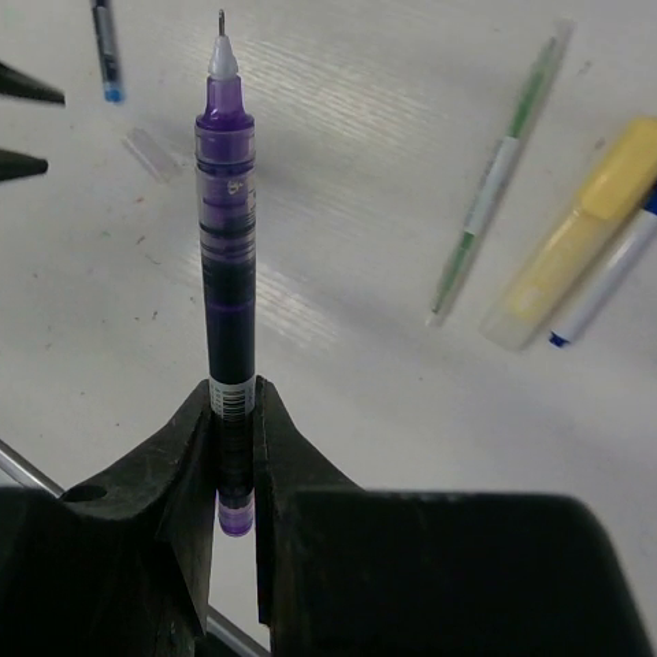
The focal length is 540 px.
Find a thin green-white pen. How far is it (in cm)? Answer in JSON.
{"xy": [498, 171], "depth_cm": 26.2}
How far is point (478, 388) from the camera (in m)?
0.29
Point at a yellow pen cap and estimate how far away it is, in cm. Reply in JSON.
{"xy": [645, 149], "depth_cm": 22.7}
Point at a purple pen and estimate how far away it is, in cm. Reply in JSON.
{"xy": [225, 129], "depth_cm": 8.2}
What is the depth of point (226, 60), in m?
0.08
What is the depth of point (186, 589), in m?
0.08
